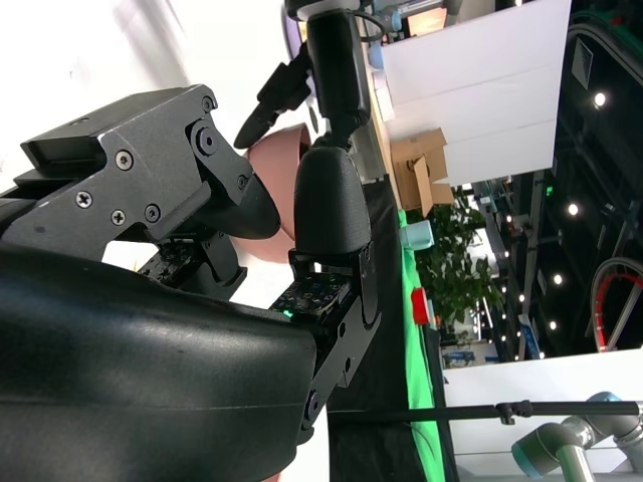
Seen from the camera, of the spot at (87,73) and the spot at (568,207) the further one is the spot at (568,207).
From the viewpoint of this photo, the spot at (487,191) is 4.60 m away.
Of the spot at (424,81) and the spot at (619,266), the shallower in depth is the spot at (424,81).
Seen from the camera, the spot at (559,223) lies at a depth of 4.39 m.
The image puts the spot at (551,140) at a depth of 2.46 m.
